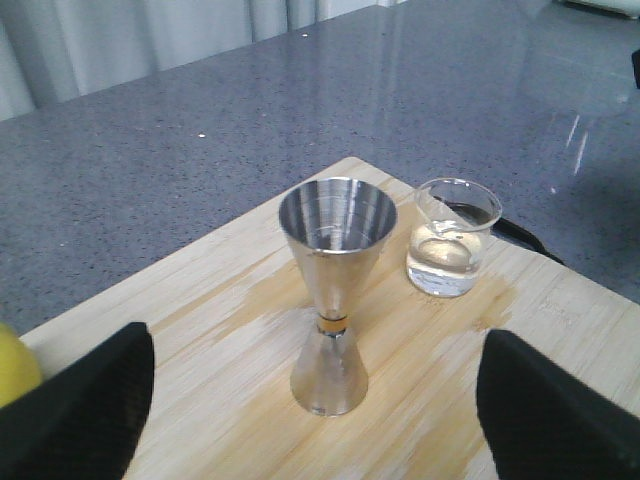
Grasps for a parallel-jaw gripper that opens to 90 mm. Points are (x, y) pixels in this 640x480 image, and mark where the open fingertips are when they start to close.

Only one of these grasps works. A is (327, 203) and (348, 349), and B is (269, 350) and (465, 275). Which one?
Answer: A

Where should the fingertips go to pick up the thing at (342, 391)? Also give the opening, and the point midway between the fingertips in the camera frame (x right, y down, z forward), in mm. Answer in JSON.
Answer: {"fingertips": [[255, 261], [416, 268]], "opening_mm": 70, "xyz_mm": [6, 20, 215]}

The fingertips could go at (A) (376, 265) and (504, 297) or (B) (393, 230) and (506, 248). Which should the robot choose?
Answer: B

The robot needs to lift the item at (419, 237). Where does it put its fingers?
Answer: [[392, 224], [509, 251]]

